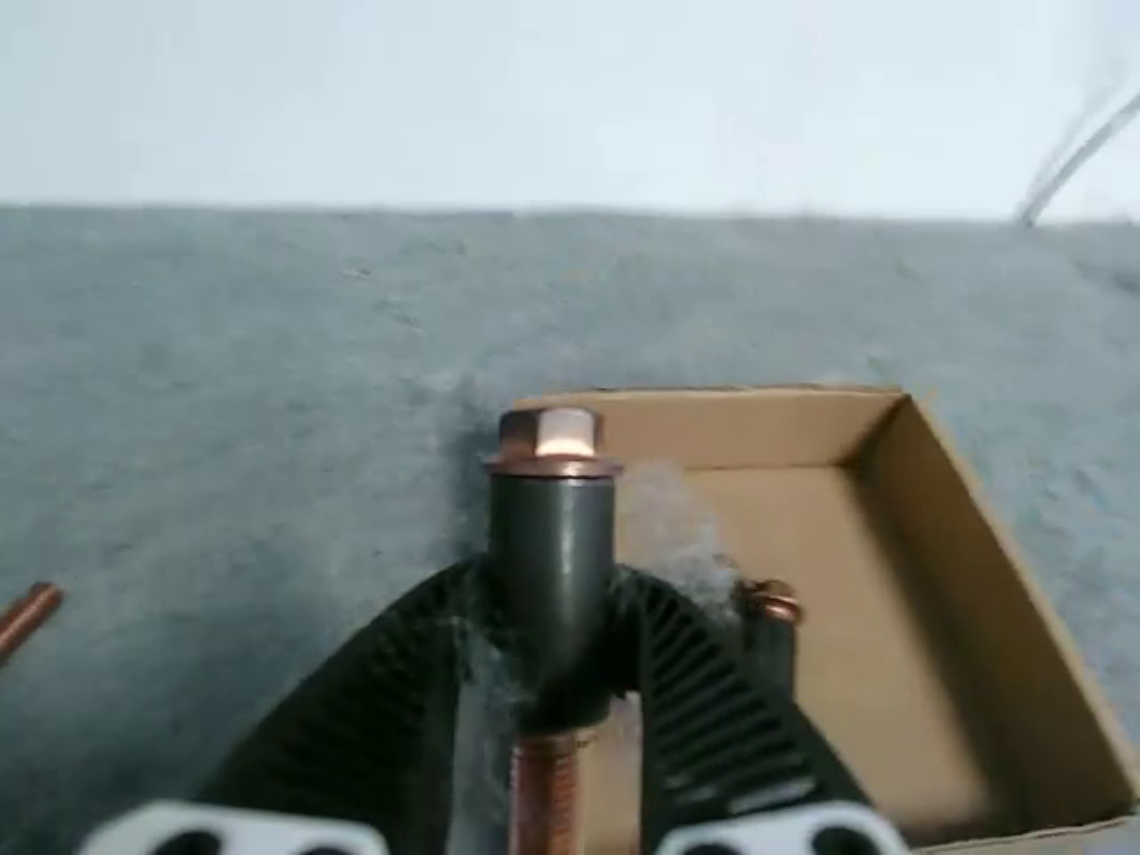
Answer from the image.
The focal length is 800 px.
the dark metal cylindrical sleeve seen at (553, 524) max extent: 3 cm
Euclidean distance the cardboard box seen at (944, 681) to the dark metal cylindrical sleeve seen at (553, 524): 22 cm
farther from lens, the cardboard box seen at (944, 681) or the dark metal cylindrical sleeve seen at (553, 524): the cardboard box
